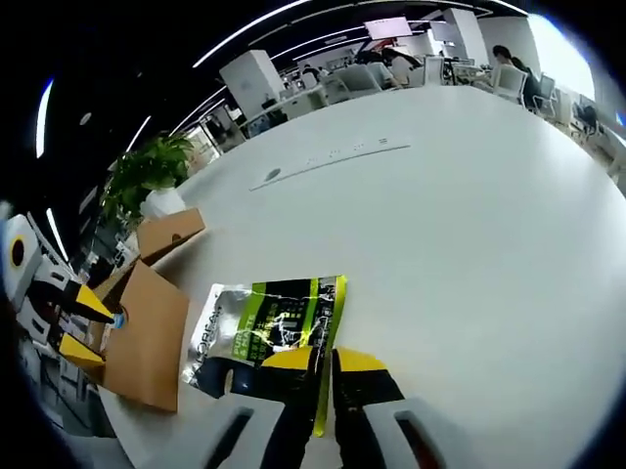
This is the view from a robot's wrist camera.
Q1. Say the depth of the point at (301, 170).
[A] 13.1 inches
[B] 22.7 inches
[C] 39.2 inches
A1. [A] 13.1 inches

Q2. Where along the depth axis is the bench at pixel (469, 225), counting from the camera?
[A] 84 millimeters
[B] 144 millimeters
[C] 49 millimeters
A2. [B] 144 millimeters

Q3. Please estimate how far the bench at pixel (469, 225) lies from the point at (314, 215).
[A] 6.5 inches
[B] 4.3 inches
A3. [A] 6.5 inches

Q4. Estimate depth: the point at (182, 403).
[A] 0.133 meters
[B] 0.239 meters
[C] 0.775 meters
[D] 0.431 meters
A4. [A] 0.133 meters

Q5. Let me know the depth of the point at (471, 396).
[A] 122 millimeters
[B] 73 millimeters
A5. [B] 73 millimeters

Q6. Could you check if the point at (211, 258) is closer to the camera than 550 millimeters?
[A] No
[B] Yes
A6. [B] Yes

